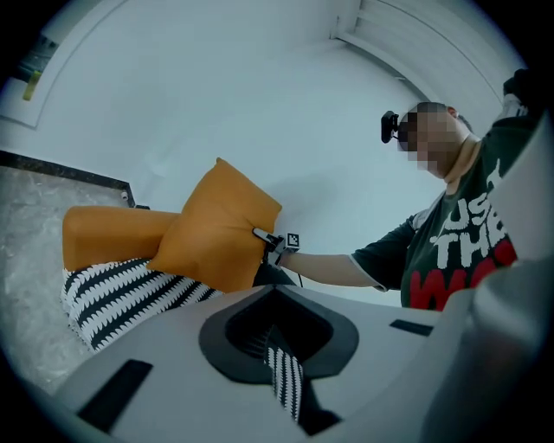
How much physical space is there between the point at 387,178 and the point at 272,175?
0.710 metres

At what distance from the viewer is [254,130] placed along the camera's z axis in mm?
731

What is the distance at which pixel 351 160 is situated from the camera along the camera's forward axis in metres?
0.671

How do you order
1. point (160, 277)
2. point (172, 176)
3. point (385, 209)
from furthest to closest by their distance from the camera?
point (172, 176) → point (385, 209) → point (160, 277)

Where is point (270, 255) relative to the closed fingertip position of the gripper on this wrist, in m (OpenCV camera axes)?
(-0.027, 0.074, 0.373)

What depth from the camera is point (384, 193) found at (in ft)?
2.101

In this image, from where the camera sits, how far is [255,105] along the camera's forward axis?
72.7cm

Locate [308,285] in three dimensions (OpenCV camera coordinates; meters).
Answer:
(0.188, 0.364, 0.689)

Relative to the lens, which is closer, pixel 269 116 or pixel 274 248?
pixel 274 248

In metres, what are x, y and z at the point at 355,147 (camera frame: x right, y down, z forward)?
(0.489, -0.459, 0.667)

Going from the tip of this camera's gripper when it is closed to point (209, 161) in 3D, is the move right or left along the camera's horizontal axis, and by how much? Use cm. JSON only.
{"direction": "left", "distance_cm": 43.4}

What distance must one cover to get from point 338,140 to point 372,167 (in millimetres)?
267

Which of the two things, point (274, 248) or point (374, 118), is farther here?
point (374, 118)

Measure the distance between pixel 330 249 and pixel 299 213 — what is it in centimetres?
26.7

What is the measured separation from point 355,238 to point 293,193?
434mm

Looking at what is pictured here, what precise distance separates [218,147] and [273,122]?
0.394 meters

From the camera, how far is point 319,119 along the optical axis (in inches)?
27.23

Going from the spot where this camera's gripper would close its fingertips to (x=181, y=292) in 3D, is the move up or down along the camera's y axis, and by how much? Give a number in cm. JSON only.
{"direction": "down", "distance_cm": 22.7}

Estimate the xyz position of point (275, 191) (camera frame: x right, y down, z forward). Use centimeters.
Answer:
(0.1, -17.2, 72.3)

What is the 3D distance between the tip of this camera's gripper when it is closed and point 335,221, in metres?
0.659

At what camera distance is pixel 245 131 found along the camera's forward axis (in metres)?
0.735

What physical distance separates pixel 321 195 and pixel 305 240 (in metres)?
0.266

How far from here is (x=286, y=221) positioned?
716mm

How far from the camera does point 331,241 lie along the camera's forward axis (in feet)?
2.245

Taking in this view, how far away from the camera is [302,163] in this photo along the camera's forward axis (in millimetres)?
706

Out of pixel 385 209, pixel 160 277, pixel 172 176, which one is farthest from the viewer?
pixel 172 176
